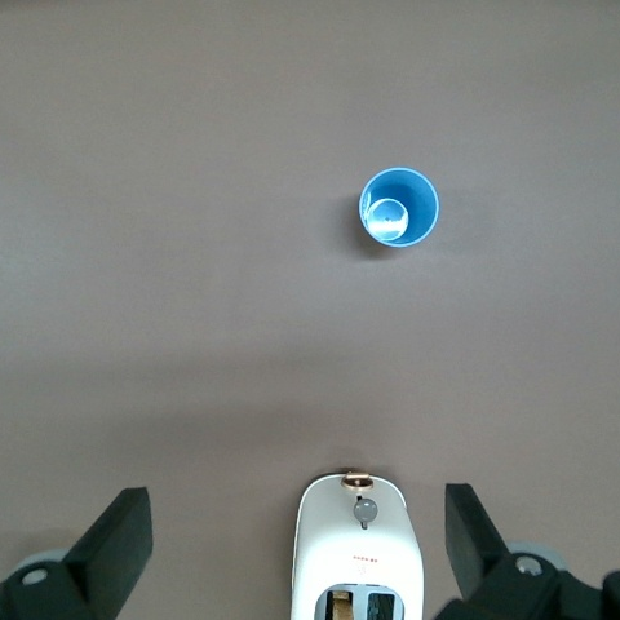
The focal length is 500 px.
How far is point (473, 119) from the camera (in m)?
0.621
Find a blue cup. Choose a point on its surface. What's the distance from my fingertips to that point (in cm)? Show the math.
Where the fingertips would meet: at (298, 494), depth ≈ 16.4 cm
Blue cup: at (398, 200), depth ≈ 60.9 cm
Forward = object depth - fingertip depth = 60.9 - 16.4 = 44.5 cm
Right of the fingertips ≈ 9.3 cm
Down from the fingertips ≈ -19.5 cm
Straight-line distance = √(forward² + right² + down²) = √(44.5² + 9.3² + (-19.5)²) = 49.5 cm
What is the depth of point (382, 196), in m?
0.607
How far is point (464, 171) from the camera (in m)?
0.625
